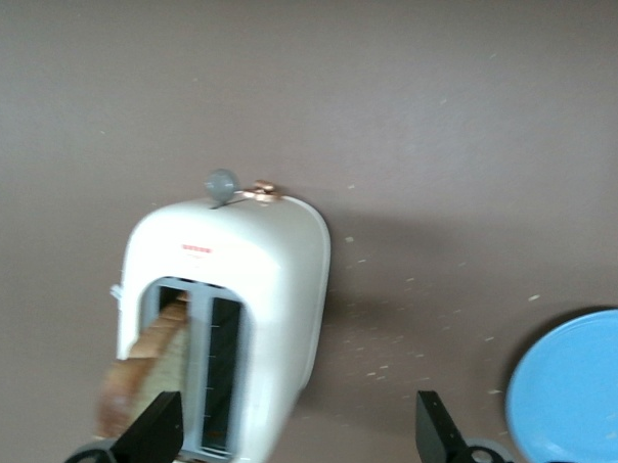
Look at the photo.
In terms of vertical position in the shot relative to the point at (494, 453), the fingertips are further up.
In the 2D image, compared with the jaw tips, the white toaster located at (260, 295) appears higher.
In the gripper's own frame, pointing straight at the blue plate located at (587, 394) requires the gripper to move down.
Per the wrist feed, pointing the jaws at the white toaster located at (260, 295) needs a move up.
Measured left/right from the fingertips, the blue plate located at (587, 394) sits 277 millimetres right.
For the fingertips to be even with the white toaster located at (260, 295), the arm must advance 109 millimetres.
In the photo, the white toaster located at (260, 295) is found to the left of the gripper.
